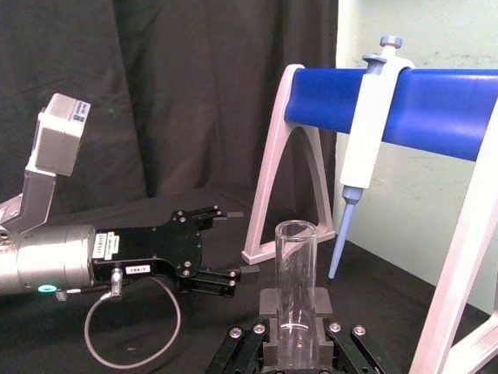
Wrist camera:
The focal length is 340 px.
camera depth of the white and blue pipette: 300 millimeters.
